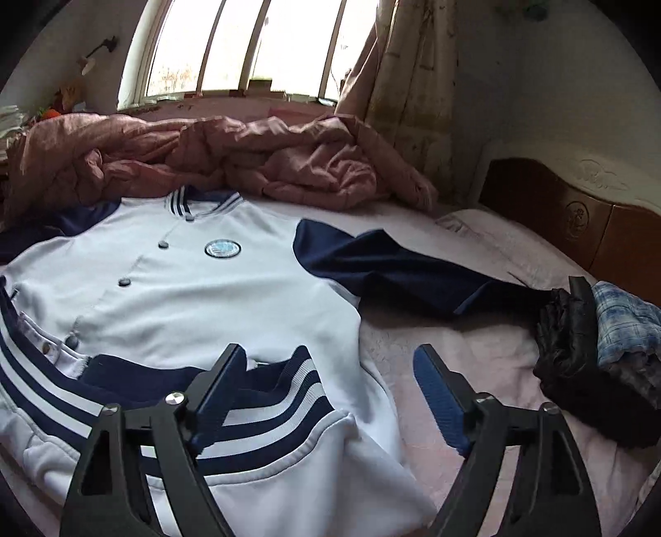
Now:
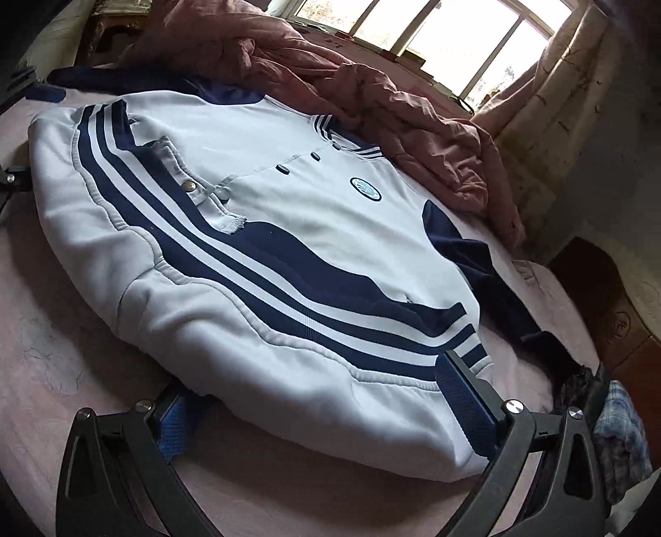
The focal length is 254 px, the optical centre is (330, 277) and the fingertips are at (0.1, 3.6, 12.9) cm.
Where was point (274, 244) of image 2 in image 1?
[104, 376]
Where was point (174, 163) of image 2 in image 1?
[34, 332]
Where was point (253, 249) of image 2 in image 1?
[89, 388]
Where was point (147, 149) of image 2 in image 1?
[16, 328]
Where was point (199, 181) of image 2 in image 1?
[52, 340]
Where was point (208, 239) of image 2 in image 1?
[61, 393]
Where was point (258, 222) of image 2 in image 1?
[95, 357]
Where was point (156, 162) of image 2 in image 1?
[23, 337]
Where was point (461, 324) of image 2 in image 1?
[301, 376]
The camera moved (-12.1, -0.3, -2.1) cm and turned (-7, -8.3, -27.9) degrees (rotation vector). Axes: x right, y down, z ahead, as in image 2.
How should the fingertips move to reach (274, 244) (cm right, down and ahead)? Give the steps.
In image 1: (104, 376)
Lens distortion: too large to triangulate
Depth ≈ 17.3 cm
Right of the camera = (x − centre x) × depth ÷ focal length = (274 − 330) × 17.3 ÷ 254 = -3.8 cm
Down from the camera = (y − centre y) × depth ÷ focal length = (244 − 277) × 17.3 ÷ 254 = -2.2 cm
Offset = (right, down, depth) − fingertips = (-3.8, -2.2, 17.3) − (0.1, 3.6, 12.9) = (-3.9, -5.8, 4.4) cm
Between the fingers? no
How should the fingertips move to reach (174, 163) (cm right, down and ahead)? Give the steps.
In image 1: (34, 332)
Lens distortion: too large to triangulate
Depth ≈ 15.4 cm
Right of the camera ≈ -11.9 cm
Down from the camera ≈ -8.8 cm
Offset = (right, down, depth) − fingertips = (-11.9, -8.8, 15.4) − (0.1, 3.6, 12.9) = (-12.0, -12.4, 2.5) cm
Between the fingers? no
